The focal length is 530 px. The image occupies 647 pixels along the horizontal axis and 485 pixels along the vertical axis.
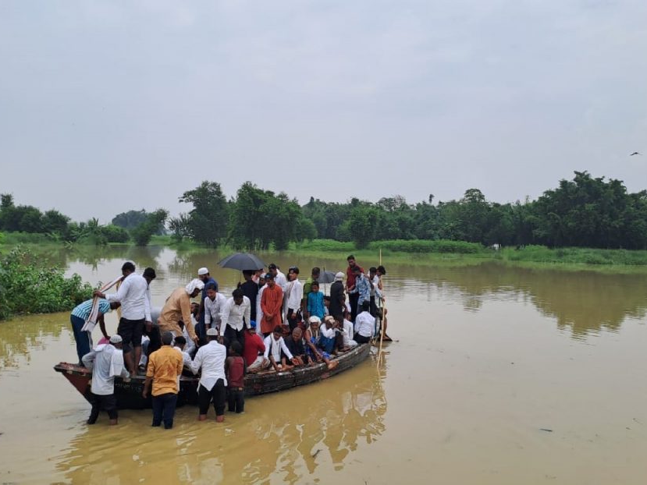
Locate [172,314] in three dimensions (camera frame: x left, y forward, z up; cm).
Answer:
(213, 750, -102)

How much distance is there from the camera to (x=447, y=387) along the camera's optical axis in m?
9.01

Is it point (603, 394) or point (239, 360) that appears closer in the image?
point (239, 360)

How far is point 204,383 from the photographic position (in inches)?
259

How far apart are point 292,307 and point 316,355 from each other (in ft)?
2.99

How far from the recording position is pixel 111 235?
6952cm

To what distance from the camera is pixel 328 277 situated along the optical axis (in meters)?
11.9

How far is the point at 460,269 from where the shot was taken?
3501cm

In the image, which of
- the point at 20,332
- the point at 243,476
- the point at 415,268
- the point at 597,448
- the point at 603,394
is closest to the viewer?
the point at 243,476

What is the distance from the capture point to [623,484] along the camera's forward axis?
5724 millimetres

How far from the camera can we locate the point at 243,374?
7.07 metres

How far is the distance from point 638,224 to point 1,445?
51456 mm

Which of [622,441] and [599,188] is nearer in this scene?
[622,441]

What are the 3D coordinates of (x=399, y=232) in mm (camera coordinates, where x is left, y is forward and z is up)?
(-8614, 59424, 1085)

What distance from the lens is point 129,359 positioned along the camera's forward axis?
690 centimetres

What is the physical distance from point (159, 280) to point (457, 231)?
38970mm

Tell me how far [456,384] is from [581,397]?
6.51ft

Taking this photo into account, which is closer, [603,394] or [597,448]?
[597,448]

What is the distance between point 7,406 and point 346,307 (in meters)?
6.22

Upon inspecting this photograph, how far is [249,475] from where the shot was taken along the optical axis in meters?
5.49

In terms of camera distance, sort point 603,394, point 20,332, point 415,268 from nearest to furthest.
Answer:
point 603,394, point 20,332, point 415,268

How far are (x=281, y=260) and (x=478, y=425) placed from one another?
34.7 metres

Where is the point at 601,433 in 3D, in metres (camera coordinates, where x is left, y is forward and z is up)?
(-3.75, 7.12, -2.58)
